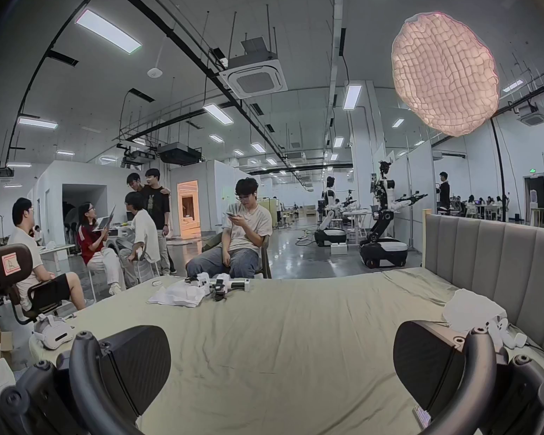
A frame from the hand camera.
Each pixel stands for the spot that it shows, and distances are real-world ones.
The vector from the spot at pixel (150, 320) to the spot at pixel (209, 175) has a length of 287.3 inches.
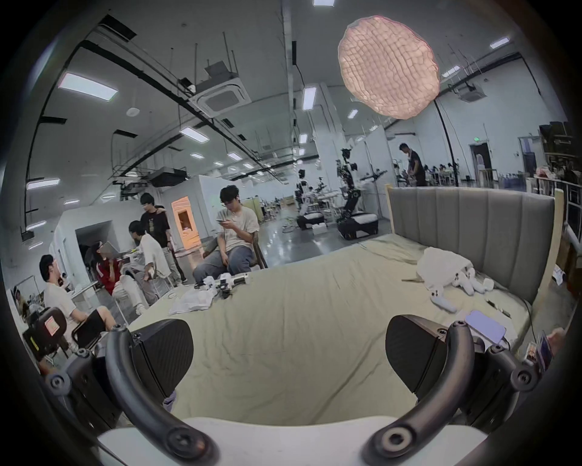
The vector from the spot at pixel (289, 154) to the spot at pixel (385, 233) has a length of 256.3 inches.
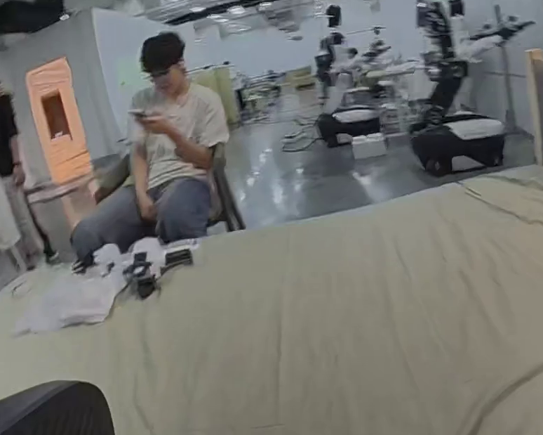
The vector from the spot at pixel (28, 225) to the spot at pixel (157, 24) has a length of 254.6 inches.
